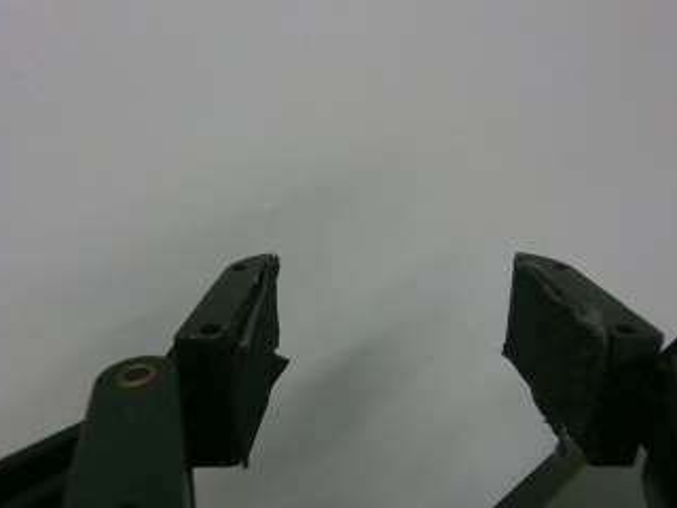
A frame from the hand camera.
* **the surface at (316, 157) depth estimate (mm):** 199
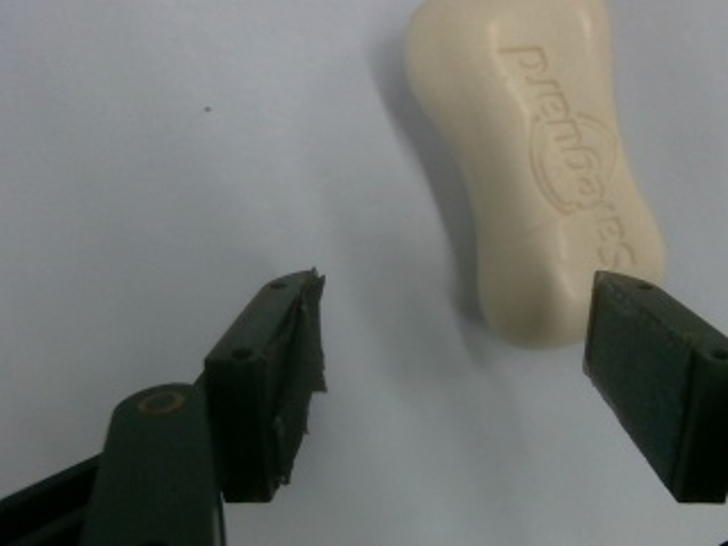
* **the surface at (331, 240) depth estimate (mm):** 141
